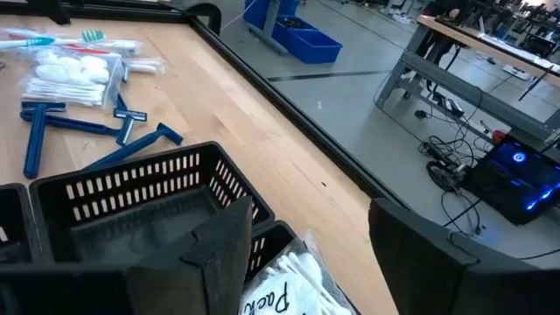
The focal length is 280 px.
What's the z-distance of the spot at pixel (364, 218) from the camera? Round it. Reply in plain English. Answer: That's 35 centimeters.
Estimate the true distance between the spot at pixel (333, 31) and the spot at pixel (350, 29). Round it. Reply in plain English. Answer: It comes to 47 centimeters.
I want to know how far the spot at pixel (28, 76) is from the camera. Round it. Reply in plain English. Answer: It's roughly 37 centimeters from the lens.
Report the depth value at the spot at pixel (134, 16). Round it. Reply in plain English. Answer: Close to 58 centimeters.
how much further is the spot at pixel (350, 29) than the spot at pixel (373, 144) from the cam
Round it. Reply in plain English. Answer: Around 235 centimeters, I think.
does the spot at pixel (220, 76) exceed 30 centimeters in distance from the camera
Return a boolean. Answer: True
